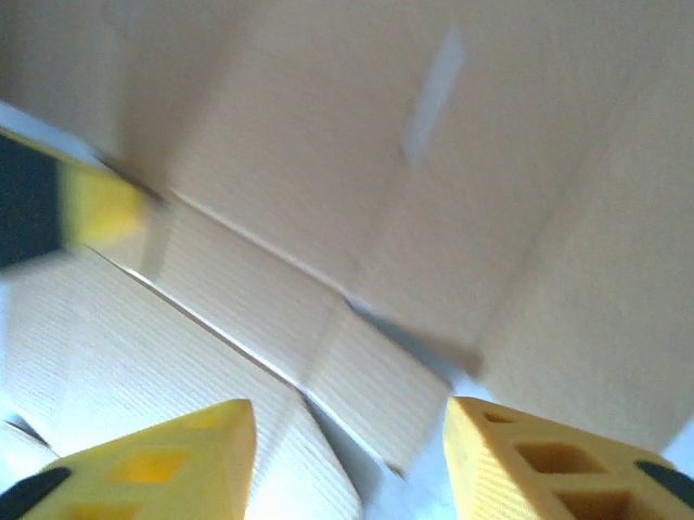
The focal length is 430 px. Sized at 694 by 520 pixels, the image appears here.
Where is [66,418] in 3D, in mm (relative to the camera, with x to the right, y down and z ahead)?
(-174, 99, 266)

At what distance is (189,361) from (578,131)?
0.189 m

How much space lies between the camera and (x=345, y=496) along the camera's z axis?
18.4 cm

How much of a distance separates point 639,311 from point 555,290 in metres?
0.023

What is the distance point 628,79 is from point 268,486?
0.700 ft

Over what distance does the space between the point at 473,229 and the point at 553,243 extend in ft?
0.081

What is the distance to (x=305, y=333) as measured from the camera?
6.97 inches

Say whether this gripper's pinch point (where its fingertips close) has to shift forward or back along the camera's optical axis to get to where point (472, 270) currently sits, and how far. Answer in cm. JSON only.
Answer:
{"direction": "forward", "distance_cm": 5.1}

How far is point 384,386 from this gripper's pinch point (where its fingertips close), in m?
0.076

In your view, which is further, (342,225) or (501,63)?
(342,225)

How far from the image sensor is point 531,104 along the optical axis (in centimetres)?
12.7

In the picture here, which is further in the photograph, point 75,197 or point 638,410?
point 75,197

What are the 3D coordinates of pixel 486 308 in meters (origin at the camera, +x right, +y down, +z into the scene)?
(0.049, 0.016, 0.144)

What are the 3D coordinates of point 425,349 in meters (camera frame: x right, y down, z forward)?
(0.031, 0.032, 0.156)

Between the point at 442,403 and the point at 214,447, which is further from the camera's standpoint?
the point at 442,403

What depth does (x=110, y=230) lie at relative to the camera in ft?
0.605

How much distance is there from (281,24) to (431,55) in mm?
59

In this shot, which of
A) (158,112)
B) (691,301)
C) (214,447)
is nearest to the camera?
(214,447)

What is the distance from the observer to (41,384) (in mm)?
271

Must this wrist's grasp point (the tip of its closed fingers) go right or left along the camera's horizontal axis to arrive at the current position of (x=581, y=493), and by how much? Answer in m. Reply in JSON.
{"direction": "right", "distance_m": 0.031}

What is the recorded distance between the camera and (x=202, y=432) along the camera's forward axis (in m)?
0.074

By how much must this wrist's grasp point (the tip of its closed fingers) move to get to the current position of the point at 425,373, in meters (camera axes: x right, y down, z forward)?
(0.029, 0.006, 0.065)

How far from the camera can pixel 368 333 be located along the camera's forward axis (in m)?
0.165

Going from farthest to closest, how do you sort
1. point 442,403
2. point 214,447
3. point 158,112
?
1. point 158,112
2. point 442,403
3. point 214,447

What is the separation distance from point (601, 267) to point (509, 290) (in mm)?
27

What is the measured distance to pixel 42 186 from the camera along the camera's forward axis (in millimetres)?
160

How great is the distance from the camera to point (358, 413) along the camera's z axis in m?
0.173
